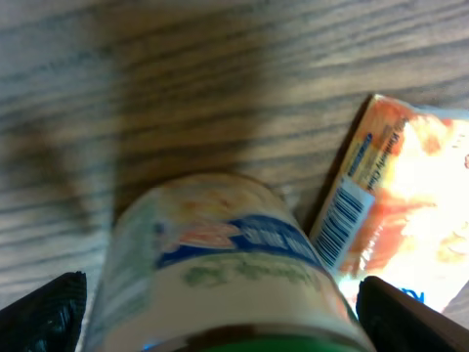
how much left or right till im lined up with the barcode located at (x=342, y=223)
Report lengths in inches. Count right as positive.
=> 1.5
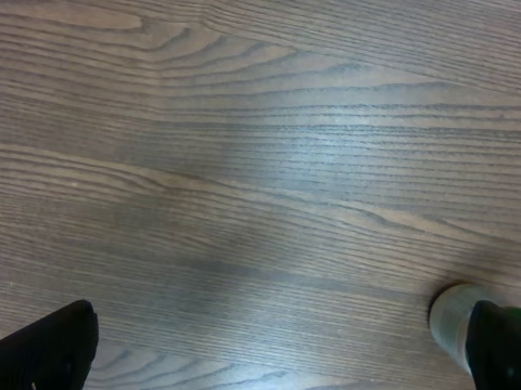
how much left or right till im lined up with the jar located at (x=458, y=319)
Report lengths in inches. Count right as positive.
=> 1.8
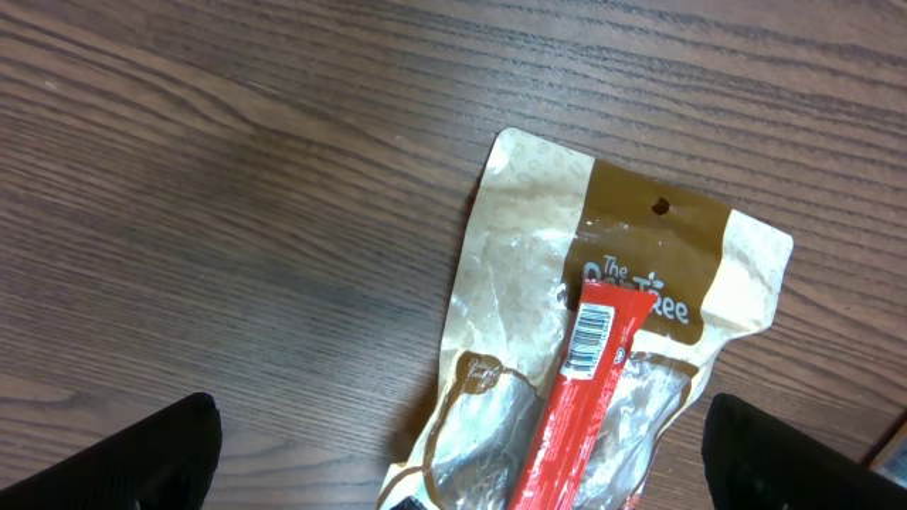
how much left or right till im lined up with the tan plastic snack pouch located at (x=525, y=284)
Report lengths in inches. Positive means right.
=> 1.2
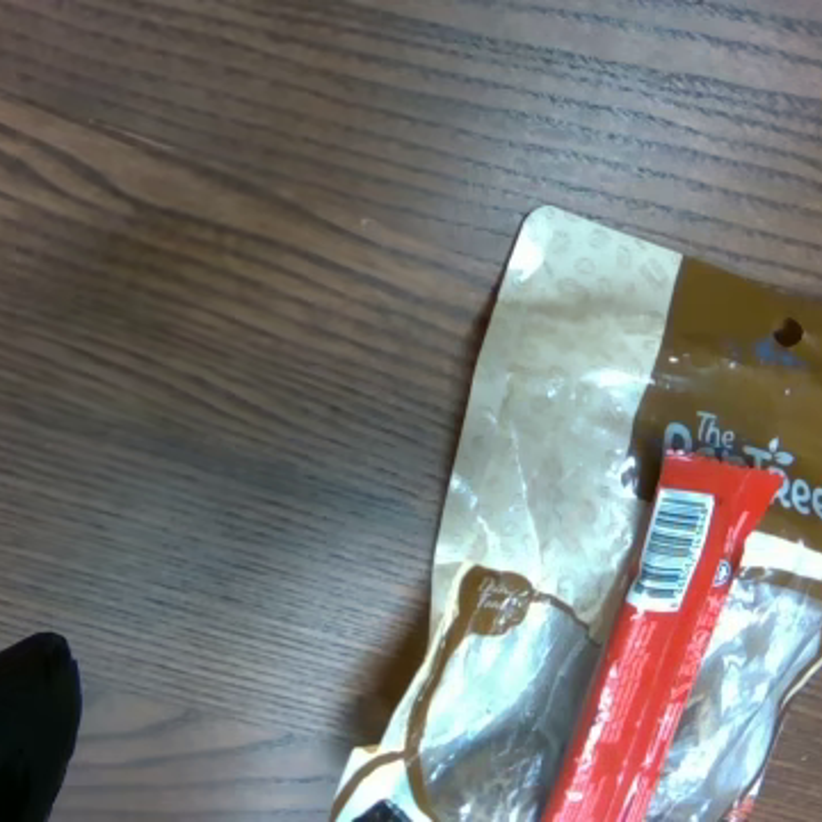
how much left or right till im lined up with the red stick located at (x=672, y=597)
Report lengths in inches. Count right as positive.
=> 2.2
